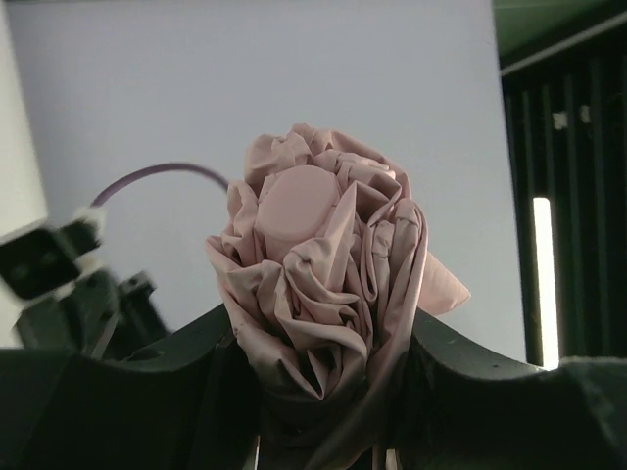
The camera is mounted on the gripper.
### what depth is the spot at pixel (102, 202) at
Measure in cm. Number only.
71.3

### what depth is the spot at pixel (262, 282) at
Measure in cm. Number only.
8.9

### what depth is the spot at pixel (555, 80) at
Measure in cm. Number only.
179.0

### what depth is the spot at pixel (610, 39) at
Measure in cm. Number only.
147.9

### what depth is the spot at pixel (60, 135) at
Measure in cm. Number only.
68.9

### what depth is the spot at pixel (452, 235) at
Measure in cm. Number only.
82.5

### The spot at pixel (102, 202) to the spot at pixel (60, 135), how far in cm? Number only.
13.8

